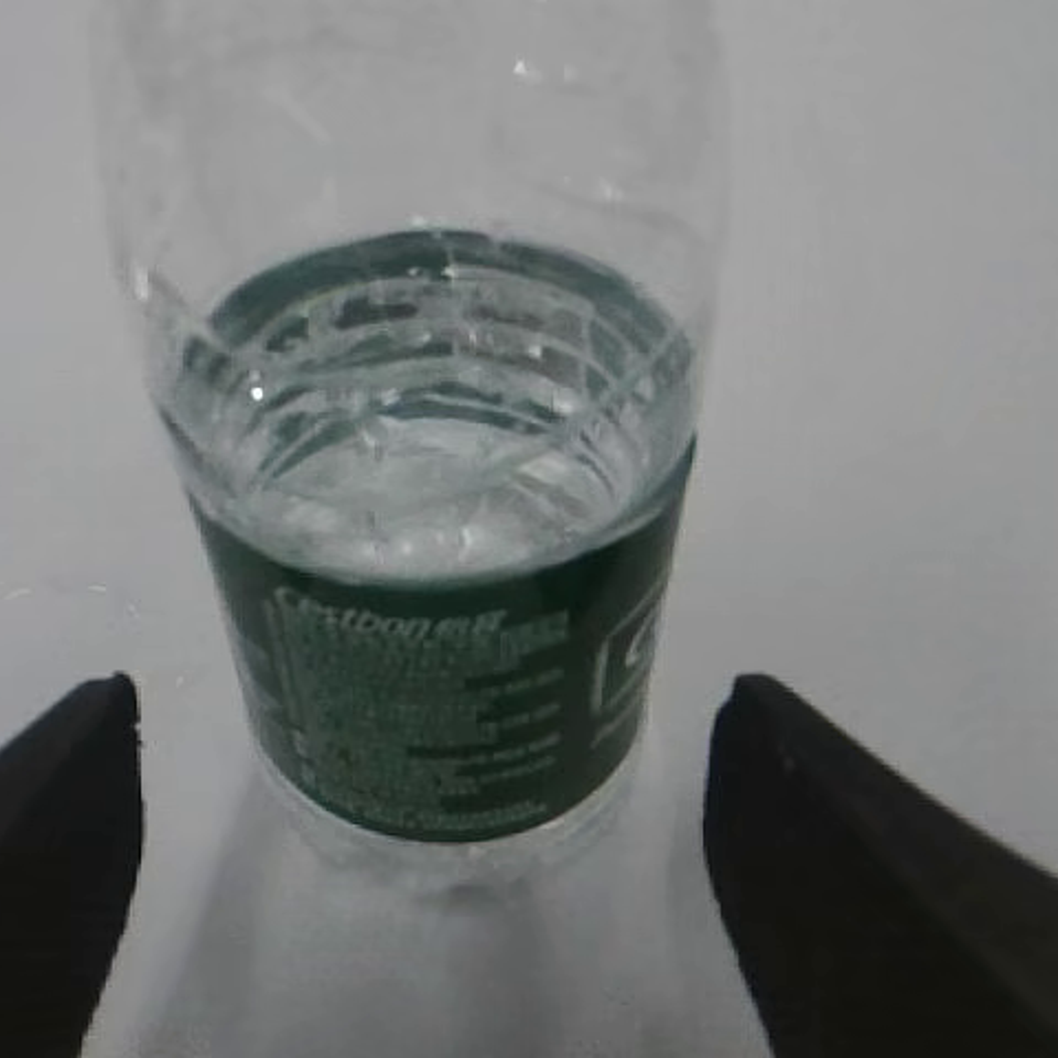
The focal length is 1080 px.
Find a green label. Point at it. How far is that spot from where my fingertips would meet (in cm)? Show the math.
Where the fingertips would meet: at (417, 716), depth ≈ 12.1 cm
Green label: at (435, 715), depth ≈ 11.7 cm
Ahead = object depth − fingertip depth = 11.7 − 12.1 = -0.4 cm
Right of the fingertips ≈ 0.2 cm
Down from the fingertips ≈ -0.1 cm
Distance = √(ahead² + right² + down²) = √((-0.4)² + 0.2² + (-0.1)²) = 0.5 cm
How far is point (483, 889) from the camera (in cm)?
16.3
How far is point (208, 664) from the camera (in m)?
0.19
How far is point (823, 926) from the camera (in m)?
0.09
